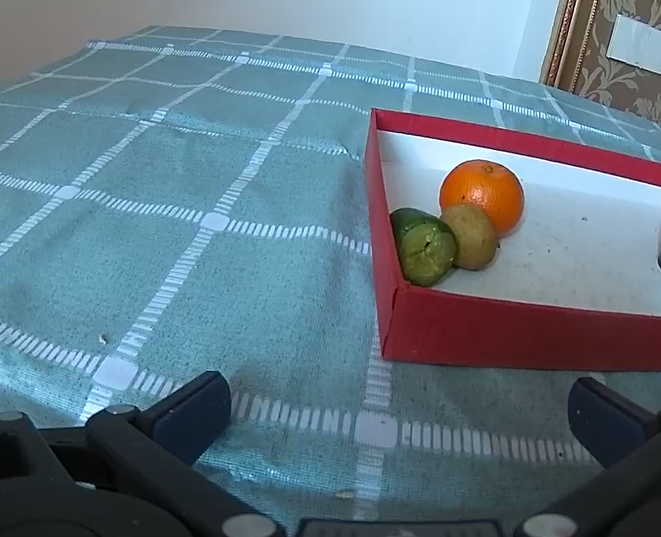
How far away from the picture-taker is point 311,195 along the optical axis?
0.278m

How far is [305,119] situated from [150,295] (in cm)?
22.6

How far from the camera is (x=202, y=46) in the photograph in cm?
53.8

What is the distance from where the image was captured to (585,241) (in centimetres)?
27.2

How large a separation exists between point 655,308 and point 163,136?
12.37 inches

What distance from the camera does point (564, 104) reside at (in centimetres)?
56.2

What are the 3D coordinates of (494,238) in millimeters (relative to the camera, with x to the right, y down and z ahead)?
(74, -14, 223)

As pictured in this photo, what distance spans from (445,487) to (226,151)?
0.244m

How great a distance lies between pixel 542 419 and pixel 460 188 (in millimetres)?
122

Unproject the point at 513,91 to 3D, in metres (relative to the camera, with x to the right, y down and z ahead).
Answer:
(0.217, -0.214, 0.563)

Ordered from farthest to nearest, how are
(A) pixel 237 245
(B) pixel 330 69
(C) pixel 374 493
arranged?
1. (B) pixel 330 69
2. (A) pixel 237 245
3. (C) pixel 374 493

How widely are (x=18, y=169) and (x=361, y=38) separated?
70.0 cm

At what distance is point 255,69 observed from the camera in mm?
484

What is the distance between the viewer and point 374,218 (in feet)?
0.725

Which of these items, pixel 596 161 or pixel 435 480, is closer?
pixel 435 480

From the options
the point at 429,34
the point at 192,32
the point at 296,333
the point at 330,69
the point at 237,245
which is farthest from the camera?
the point at 429,34

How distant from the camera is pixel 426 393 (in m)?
0.172

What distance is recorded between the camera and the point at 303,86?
45.5 cm

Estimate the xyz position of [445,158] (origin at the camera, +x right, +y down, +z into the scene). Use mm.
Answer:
(74, -72, 324)

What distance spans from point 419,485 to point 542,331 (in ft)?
0.232

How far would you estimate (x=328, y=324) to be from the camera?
0.195m

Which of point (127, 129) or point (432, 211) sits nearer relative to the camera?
point (432, 211)

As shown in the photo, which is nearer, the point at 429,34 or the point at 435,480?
the point at 435,480
